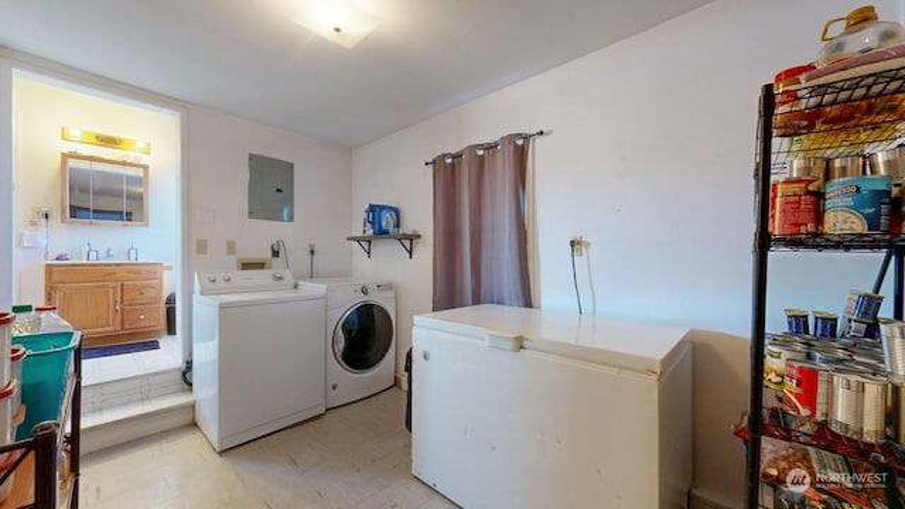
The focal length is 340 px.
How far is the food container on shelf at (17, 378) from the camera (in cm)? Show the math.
Opposite edges: (20, 345), (15, 412)
Real size: about 12.9 cm
Apparent size = sqrt((20 - 15)^2 + (412 - 345)^2) = 67 px
Distance from the camera = focal length * real size / apparent size = 340 * 12.9 / 67 = 65.5 cm
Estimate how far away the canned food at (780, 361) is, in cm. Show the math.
Opposite edges: (779, 344), (779, 390)
Real size: about 12.0 cm
Apparent size = 390 - 344 = 46 px
Distance from the camera = focal length * real size / apparent size = 340 * 12.0 / 46 = 88.7 cm
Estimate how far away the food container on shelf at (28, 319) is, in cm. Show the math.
Opposite edges: (26, 304), (26, 334)
Real size: about 9.3 cm
Apparent size = 334 - 304 = 30 px
Distance from the camera = focal length * real size / apparent size = 340 * 9.3 / 30 = 105.4 cm
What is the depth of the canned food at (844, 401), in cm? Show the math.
Opposite edges: (848, 373), (847, 436)
Real size: about 13.7 cm
Apparent size = sqrt((848 - 847)^2 + (436 - 373)^2) = 63 px
Distance from the camera = focal length * real size / apparent size = 340 * 13.7 / 63 = 73.9 cm
